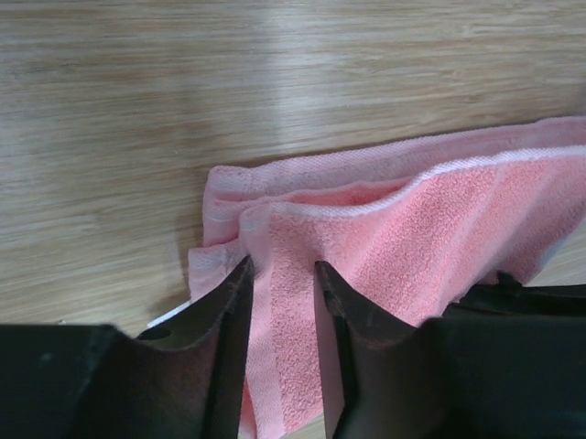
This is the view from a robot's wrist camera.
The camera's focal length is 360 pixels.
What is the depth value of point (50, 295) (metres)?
0.144
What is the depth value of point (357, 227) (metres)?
0.154
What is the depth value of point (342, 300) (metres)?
0.097
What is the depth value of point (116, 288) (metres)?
0.153
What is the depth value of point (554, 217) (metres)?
0.211
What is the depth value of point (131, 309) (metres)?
0.163
